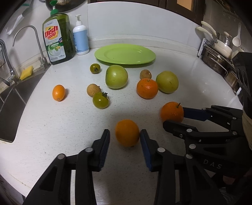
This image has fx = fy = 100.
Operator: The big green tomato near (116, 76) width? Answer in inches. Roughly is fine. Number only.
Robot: 2
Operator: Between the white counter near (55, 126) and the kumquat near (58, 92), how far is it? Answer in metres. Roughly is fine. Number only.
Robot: 0.07
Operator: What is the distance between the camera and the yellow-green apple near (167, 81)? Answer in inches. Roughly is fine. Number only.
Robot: 7
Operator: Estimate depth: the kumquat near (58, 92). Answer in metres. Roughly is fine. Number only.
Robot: 0.16
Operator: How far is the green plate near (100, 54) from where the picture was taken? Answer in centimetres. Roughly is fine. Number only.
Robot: 30
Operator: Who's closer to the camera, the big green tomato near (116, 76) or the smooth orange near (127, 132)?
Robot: smooth orange
